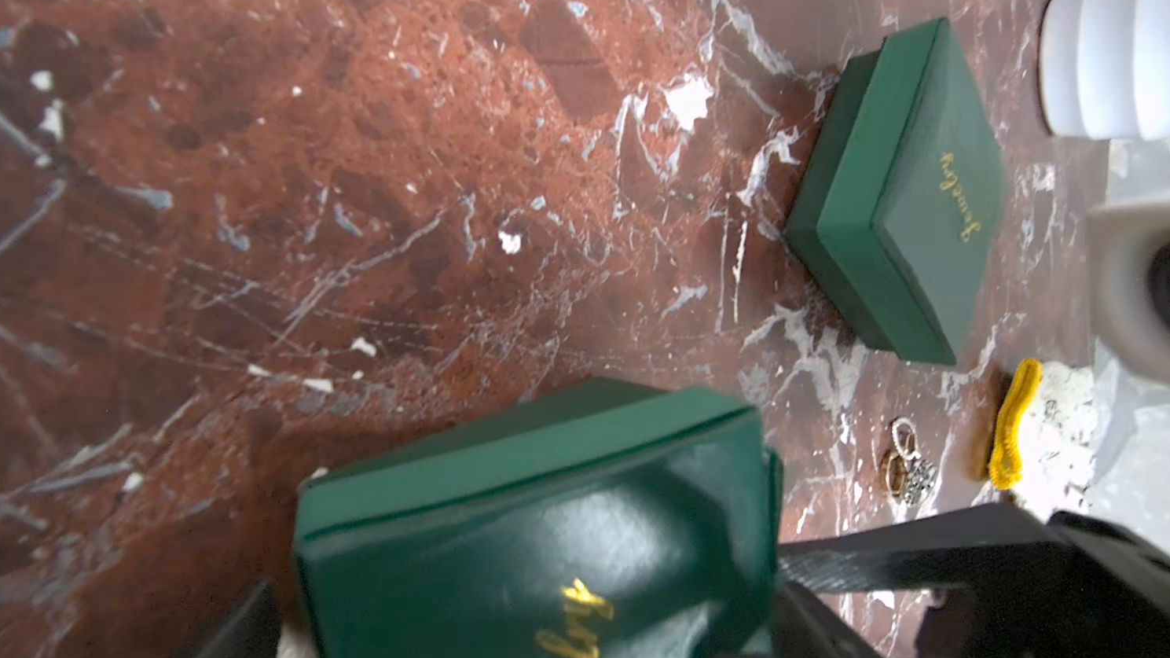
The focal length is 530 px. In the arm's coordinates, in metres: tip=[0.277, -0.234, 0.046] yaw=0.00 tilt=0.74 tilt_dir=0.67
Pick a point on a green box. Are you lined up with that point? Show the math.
Green box: at (529, 578)
Spot straight below the gripper: (529, 612)
Error right in the image: about -0.004 m
Error up in the image: about 0.009 m
Image right, in the arm's axes = (cos(yaw), sin(yaw)) = (cos(0.00), sin(0.00)) = (1.000, 0.000)
Image up, in the arm's axes = (-sin(yaw), cos(yaw)) = (0.000, 1.000)
Move = error right * image right + error up * image up = -0.004 * (1.000, 0.000) + 0.009 * (0.000, 1.000) = (-0.004, 0.009) m
Goal = tip + move = (0.277, -0.234) + (-0.004, 0.009) = (0.273, -0.225) m
Length of the move = sqrt((-0.004)^2 + 0.009^2) = 0.010 m
Lined up (within 0.02 m)? 0.010 < 0.02, so yes
